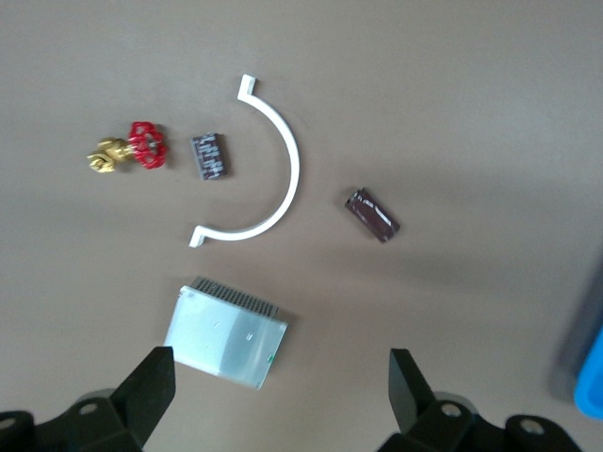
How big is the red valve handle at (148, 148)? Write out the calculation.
True size: about 4.9 cm
Edges: (140, 121), (155, 167)
Size in the image = sqrt((155 - 140)^2 + (167 - 121)^2) = 48 px
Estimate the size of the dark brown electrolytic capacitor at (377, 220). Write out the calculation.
True size: about 6.7 cm
Edges: (352, 194), (393, 236)
Size in the image = sqrt((393 - 352)^2 + (236 - 194)^2) = 59 px
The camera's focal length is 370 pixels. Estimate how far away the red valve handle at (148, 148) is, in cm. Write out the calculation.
Depth = focal length * true size / size in the image = 370 * 4.9 / 48 = 37.8 cm
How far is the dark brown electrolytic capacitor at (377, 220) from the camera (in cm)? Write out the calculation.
Depth = focal length * true size / size in the image = 370 * 6.7 / 59 = 42.0 cm
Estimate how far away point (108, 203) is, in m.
0.438
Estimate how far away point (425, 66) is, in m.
0.381
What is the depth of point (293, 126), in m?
0.404
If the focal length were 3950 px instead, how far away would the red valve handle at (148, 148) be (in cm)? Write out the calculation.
Depth = focal length * true size / size in the image = 3950 * 4.9 / 48 = 403.2 cm
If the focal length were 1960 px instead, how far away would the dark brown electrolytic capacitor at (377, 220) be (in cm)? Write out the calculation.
Depth = focal length * true size / size in the image = 1960 * 6.7 / 59 = 222.6 cm
